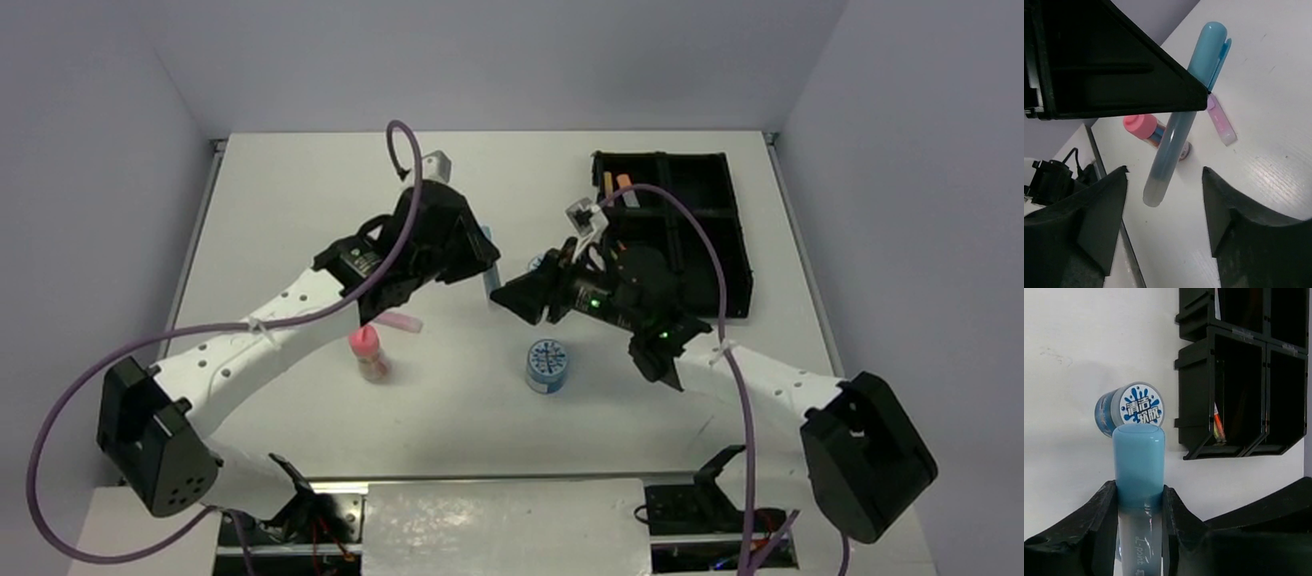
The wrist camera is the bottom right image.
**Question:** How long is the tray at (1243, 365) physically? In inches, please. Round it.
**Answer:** Probably 7 inches.

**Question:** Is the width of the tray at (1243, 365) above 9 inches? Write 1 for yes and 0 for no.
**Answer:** 0

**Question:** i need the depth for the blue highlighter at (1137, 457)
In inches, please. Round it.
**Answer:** It's roughly 5 inches from the lens.

